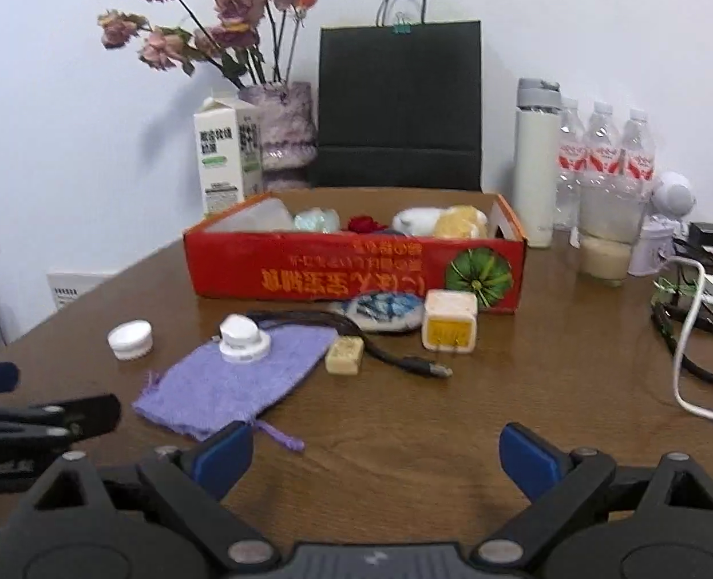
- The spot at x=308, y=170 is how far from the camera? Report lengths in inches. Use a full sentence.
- In this image, the depth of the spot at x=308, y=170 is roughly 27.3 in.
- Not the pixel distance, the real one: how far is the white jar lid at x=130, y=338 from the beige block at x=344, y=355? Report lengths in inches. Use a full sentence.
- In the real scene, the white jar lid at x=130, y=338 and the beige block at x=344, y=355 are separated by 7.2 in, point to point.
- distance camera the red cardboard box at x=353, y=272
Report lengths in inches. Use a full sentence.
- The picture puts the red cardboard box at x=353, y=272 at a depth of 14.7 in.
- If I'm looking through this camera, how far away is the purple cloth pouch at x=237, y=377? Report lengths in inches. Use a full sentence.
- Measured from the camera, the purple cloth pouch at x=237, y=377 is 11.1 in away.
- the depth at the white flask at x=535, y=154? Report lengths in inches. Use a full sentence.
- The camera sees the white flask at x=535, y=154 at a depth of 20.0 in.
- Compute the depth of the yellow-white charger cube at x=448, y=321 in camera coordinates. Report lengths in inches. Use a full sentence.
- The yellow-white charger cube at x=448, y=321 appears at a camera distance of 11.9 in.
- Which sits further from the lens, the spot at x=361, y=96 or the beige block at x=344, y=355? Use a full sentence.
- Of the beige block at x=344, y=355 and the spot at x=361, y=96, the one with the larger depth is the spot at x=361, y=96.
